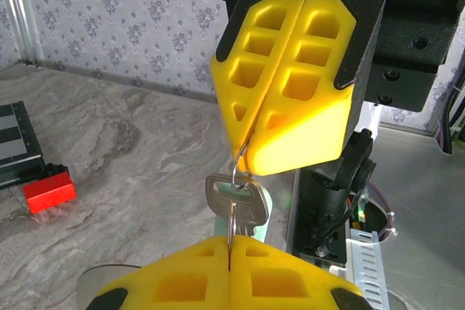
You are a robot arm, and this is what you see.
Does a rightward nudge carry the marble seen at column 139, row 149 toward the centre or away from the centre of the image? Toward the centre
Turning the camera which way, left or right, would succeed in moving the small red block seen at column 46, row 193 toward the centre of the frame? Left
With one ping from a sonar on the camera, would it pick up the echo off the marble seen at column 139, row 149 before the one off the silver key seen at column 251, row 214? No
To have a horizontal scan of the image reach the small red block seen at column 46, row 193 only after the marble seen at column 139, row 149, should it begin at the left or right edge? Right
Pulled directly away from the camera, would the small red block seen at column 46, row 193 lead the way ahead of the silver key seen at column 251, row 214? Yes
